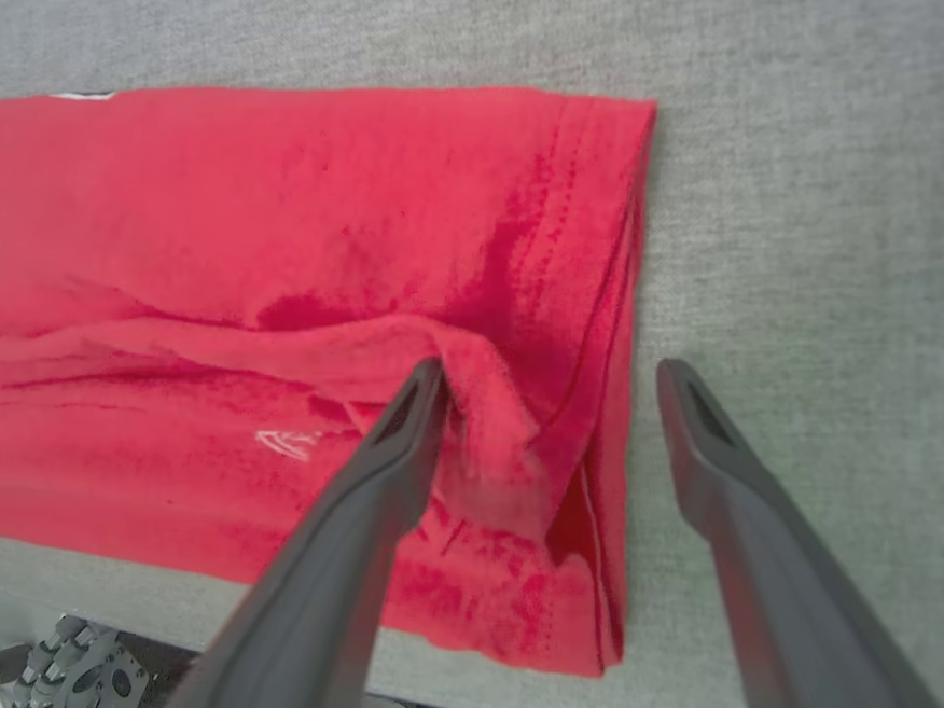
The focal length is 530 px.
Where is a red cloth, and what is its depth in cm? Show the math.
Pixel: (174, 266)
Edge pixels: (230, 578), (259, 91)
Size in the image = sqrt((259 - 230)^2 + (578 - 91)^2) = 488 px
Real size ≈ 13.6 cm
Depth = focal length * real size / size in the image = 530 * 13.6 / 488 = 14.8 cm
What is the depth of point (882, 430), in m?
0.10
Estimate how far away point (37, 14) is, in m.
0.16
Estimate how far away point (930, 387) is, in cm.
10.1
